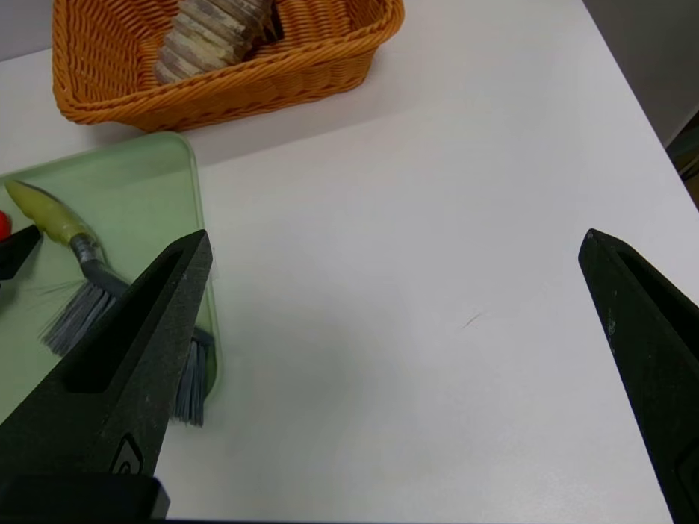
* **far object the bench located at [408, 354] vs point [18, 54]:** Point [18, 54].
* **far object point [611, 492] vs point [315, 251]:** Point [315, 251].
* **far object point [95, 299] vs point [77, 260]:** Point [77, 260].
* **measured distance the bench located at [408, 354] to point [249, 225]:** 18.0 cm.
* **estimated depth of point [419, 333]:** 38.2 cm.
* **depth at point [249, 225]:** 43.4 cm.
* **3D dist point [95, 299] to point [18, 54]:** 34.9 cm.
